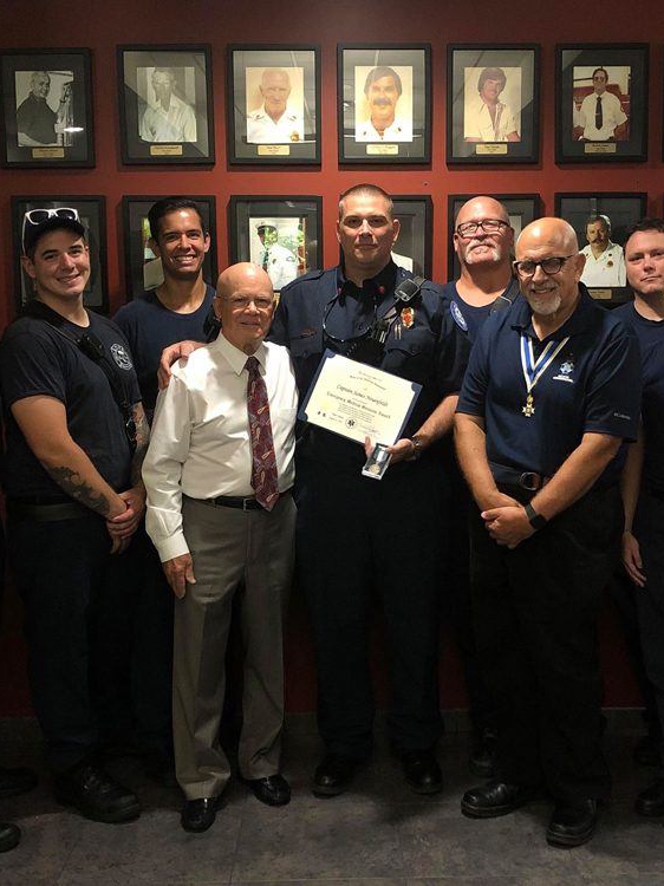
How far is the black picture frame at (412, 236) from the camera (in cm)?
352.0
